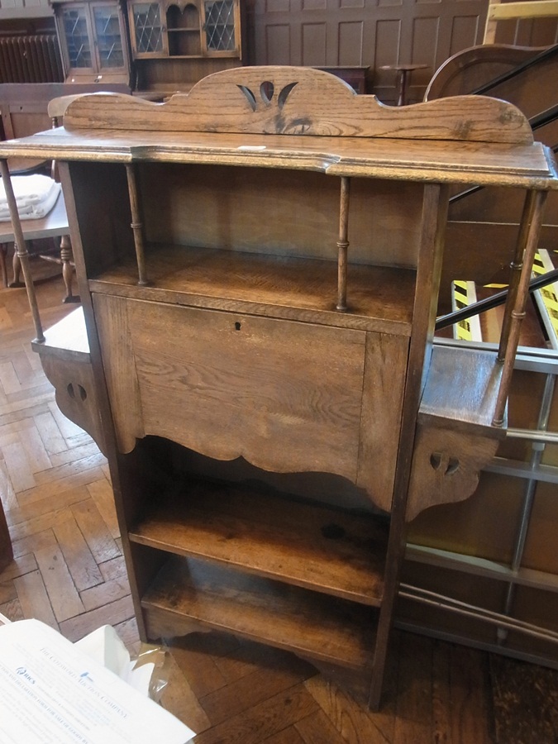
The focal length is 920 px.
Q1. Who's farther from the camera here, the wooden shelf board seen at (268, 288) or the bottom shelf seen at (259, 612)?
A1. Looks like the bottom shelf.

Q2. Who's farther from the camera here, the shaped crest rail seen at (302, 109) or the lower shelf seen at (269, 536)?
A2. Looks like the lower shelf.

